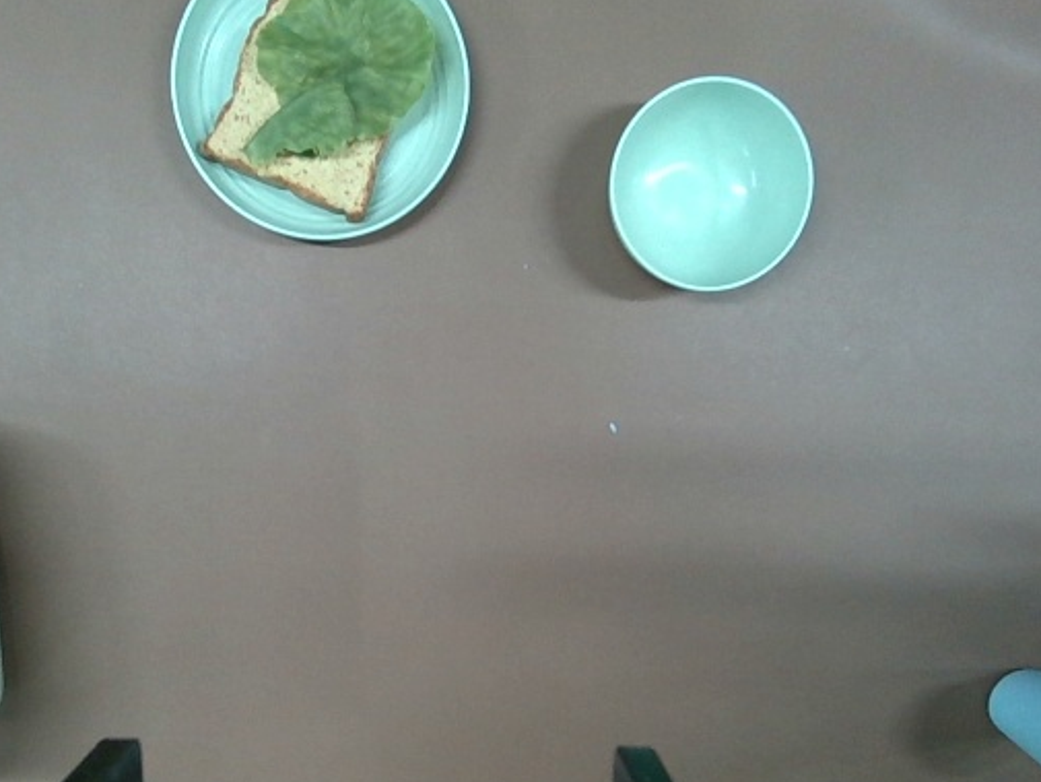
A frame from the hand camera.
how far the plate at (209, 64) from the green bowl at (710, 184)
A. 35.3 cm B. 53.3 cm
-> A. 35.3 cm
how wide would u say the green bowl is
A. 13.4 cm B. 4.7 cm C. 2.8 cm D. 8.0 cm
-> A. 13.4 cm
Need depth of the plate from the camera.
A. 29.3 cm B. 53.3 cm
-> B. 53.3 cm
Need depth of the green bowl from the camera.
A. 23.4 cm B. 15.2 cm C. 36.1 cm D. 55.7 cm
-> D. 55.7 cm
